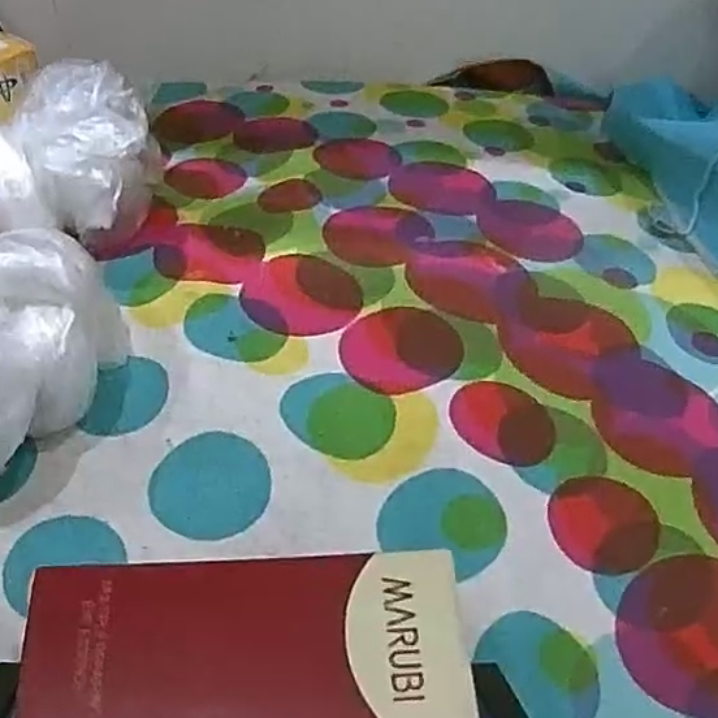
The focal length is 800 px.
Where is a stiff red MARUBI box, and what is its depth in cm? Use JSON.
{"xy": [280, 682], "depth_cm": 9.7}
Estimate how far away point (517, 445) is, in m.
0.154
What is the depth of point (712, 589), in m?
0.130
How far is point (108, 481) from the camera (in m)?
0.156
